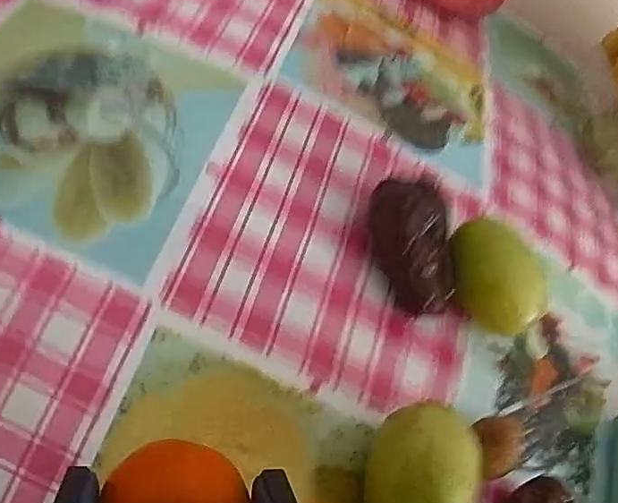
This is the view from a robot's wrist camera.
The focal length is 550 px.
1. depth of point 351,58 relative to point 55,218, how much more
[cm]
10.0 centimetres
2. depth of point 100,30 relative to point 4,336, how much more
[cm]
7.2 centimetres
3. depth of point 297,222 relative to point 45,294, how much more
[cm]
5.4 centimetres
4. Now find how far point 71,313 is from point 297,222. [cm]
9.2 centimetres
5. How far are point 55,218 and point 45,294 from each other? [cm]
2.8 centimetres
6. Find the depth of point 71,313. [cm]
15.7 centimetres
7. Quick check: how far is point 100,30 from point 351,58? [cm]
12.2 centimetres
